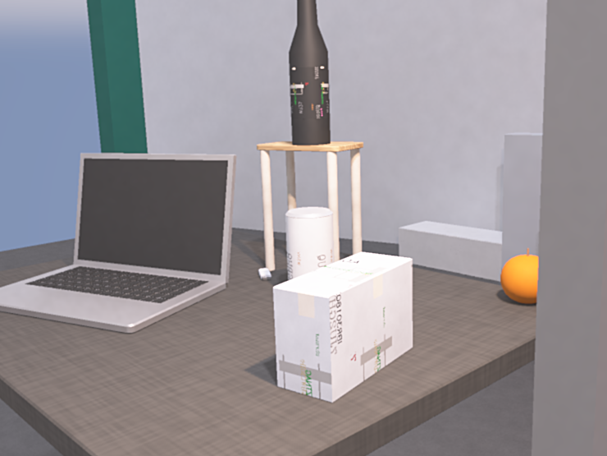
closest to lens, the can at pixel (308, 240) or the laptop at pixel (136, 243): The can.
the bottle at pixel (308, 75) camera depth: 97.9 centimetres.
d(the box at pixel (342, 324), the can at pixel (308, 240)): 29.2 centimetres.
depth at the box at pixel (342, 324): 61.5 centimetres.
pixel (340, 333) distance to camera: 61.4 centimetres.
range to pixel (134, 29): 223.4 centimetres.
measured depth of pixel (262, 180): 105.8 centimetres.
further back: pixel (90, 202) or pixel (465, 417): Pixel (465, 417).
